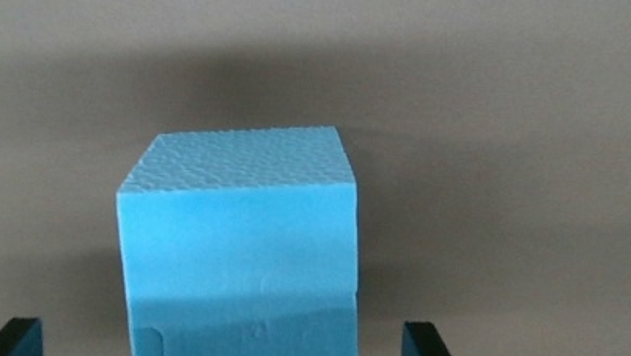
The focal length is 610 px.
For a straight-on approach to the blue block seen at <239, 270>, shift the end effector 0.5 cm right and 2.4 cm up.
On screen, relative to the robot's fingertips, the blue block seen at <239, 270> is higher.
